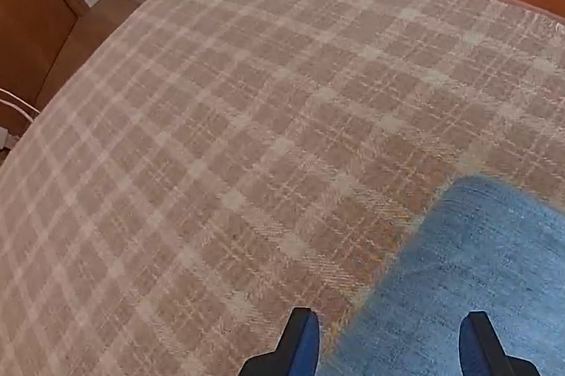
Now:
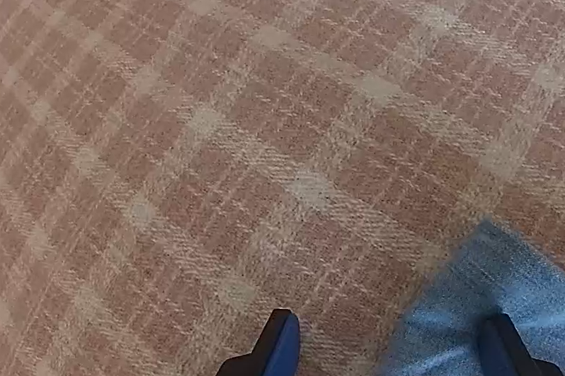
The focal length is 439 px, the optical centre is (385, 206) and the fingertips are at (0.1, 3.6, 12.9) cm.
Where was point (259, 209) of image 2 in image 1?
[312, 196]
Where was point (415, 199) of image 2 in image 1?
[410, 189]
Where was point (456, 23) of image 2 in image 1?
[447, 80]
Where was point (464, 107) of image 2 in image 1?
[446, 132]
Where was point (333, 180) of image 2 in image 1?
[359, 179]
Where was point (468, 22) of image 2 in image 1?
[455, 79]
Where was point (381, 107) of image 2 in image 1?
[392, 134]
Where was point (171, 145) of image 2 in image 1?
[258, 160]
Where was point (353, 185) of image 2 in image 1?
[371, 181]
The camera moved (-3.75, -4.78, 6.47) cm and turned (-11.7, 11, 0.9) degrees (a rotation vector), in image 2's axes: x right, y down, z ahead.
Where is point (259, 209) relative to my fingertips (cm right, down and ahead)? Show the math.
Same point in image 1: (312, 196)
Lens distortion: small
Without the rotation = (312, 196) rotated by (11.7, -11, -0.9) degrees = (217, 103)
Parallax in y = 103 − 209 = -106 px
Pixels from centre = 103 − 206 = -103 px
Depth = (focal length × move down − pixels from centre × move ahead) / parallax = (439 × (-4.78) − (-103) × 6.47) / (-106) = (-2098.42 − (-666.41)) / (-106) = -1432.01 / (-106) = 13.5 cm
Right of the camera = (x − centre x) × depth / focal length = (259 − 385) × 13.5 / 439 = -3.9 cm
Down from the camera = (y − centre y) × depth / focal length = (209 − 206) × 13.5 / 439 = 0.1 cm
From the fingertips = (right, down, depth) − fingertips = (-3.9, 0.1, 13.5) − (0.1, 3.6, 12.9) = (-4.0, -3.5, 0.6) cm
Between the fingers? no
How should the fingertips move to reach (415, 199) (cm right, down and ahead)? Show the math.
Same point in image 1: (410, 189)
Lens distortion: small
Without the rotation = (410, 189) rotated by (11.7, -11, -0.9) degrees = (324, 97)
Parallax in y = 97 − 199 = -102 px
Pixels from centre = 97 − 206 = -109 px
Depth = (focal length × move down − pixels from centre × move ahead) / parallax = (439 × (-4.78) − (-109) × 6.47) / (-102) = (-2098.42 − (-705.23)) / (-102) = -1393.19 / (-102) = 13.7 cm
Right of the camera = (x − centre x) × depth / focal length = (415 − 385) × 13.7 / 439 = 0.9 cm
Down from the camera = (y − centre y) × depth / focal length = (199 − 206) × 13.7 / 439 = -0.2 cm
From the fingertips = (right, down, depth) − fingertips = (0.9, -0.2, 13.7) − (0.1, 3.6, 12.9) = (0.8, -3.8, 0.8) cm
Between the fingers? no
